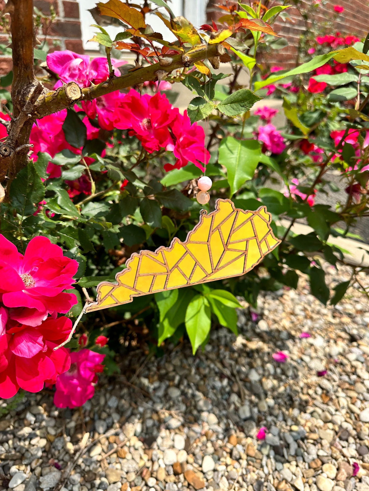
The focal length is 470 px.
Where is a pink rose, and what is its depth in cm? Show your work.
Pixel: (78, 379)
Opposite edges: (61, 407), (94, 352)
Apparent size = sqrt((94 - 61)^2 + (407 - 352)^2) = 64 px
Physical size ≈ 6.0 cm
Distance = focal length * physical size / apparent size = 470 * 6.0 / 64 = 44.1 cm
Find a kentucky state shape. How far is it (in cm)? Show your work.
Pixel: (194, 255)
Opposite edges: (85, 308), (269, 223)
Apparent size = sqrt((269 - 85)^2 + (308 - 223)^2) = 203 px
Physical size ≈ 14.0 cm
Distance = focal length * physical size / apparent size = 470 * 14.0 / 203 = 32.4 cm
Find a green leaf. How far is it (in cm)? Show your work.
Pixel: (296, 71)
Opposite edges: (255, 87), (333, 54)
Apparent size = sqrt((333 - 255)^2 + (87 - 54)^2) = 85 px
Physical size ≈ 7.5 cm
Distance = focal length * physical size / apparent size = 470 * 7.5 / 85 = 41.5 cm
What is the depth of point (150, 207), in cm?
40.6
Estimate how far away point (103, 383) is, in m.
0.55
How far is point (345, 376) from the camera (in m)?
0.61
